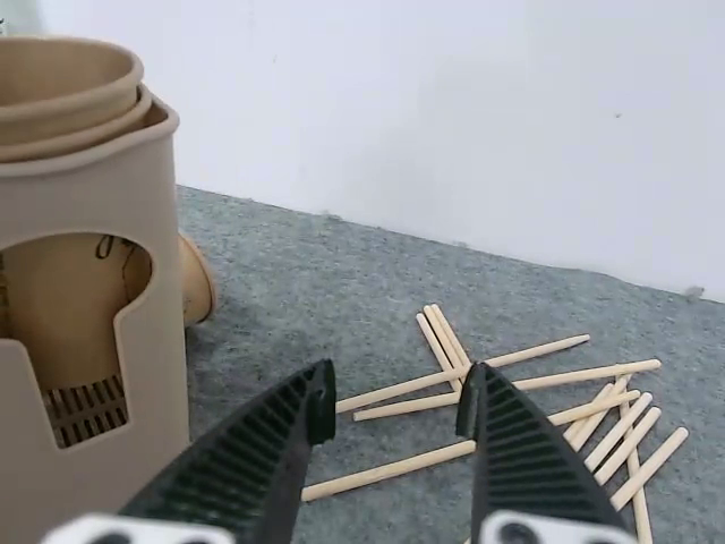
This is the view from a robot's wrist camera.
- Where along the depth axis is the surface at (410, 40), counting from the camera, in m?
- Estimated at 0.395 meters.
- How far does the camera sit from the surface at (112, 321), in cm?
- It's 16.6 centimeters away.
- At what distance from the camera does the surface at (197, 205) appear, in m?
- The depth is 0.456 meters.
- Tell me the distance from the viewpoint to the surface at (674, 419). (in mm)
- It's roughly 295 millimeters from the lens.
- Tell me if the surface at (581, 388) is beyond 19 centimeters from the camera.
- yes
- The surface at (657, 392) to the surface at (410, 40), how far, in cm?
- roughly 29.9 centimeters
